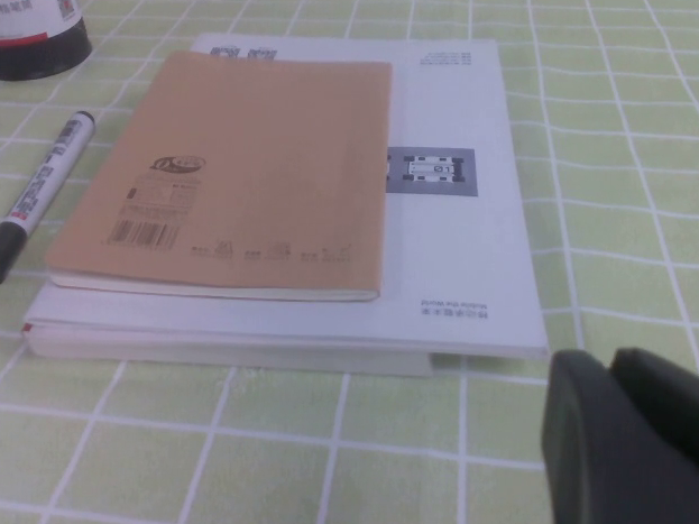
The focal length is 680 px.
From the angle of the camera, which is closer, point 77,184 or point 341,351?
point 341,351

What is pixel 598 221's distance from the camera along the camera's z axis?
350mm

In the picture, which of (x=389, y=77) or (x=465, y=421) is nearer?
(x=465, y=421)

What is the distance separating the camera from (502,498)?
9.30 inches

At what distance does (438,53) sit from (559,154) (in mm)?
113

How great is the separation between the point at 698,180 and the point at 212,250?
26.6cm

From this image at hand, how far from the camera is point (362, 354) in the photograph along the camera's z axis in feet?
0.890

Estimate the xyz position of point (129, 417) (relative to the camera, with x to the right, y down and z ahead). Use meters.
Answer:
(-0.087, 0.062, 0.267)

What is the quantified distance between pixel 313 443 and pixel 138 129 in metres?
0.205

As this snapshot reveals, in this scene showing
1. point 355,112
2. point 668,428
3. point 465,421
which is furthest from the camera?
point 355,112

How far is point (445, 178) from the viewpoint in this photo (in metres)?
0.346

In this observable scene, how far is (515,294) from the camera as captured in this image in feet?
0.934

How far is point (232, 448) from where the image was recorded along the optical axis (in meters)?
0.255

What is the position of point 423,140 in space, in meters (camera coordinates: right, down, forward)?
(0.041, -0.067, 0.374)

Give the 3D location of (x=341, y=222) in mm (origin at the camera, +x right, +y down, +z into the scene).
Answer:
(-4, -18, 310)

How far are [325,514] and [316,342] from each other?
0.212 ft

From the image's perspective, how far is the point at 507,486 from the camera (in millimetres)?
239

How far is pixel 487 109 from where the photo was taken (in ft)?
1.307

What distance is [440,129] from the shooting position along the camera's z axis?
38.2 cm

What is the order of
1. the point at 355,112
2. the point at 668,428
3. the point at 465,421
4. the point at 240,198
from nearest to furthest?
the point at 668,428
the point at 465,421
the point at 240,198
the point at 355,112

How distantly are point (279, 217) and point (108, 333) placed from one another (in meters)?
0.091

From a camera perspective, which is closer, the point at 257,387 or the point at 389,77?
the point at 257,387

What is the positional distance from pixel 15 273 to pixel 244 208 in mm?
120
